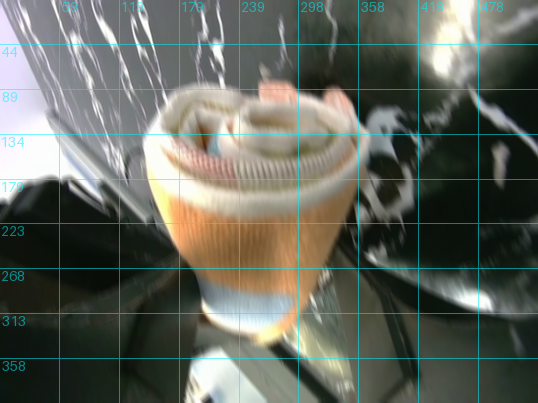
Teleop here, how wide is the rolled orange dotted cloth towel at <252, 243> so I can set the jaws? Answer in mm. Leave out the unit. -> 63
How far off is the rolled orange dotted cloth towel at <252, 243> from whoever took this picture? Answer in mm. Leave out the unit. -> 92
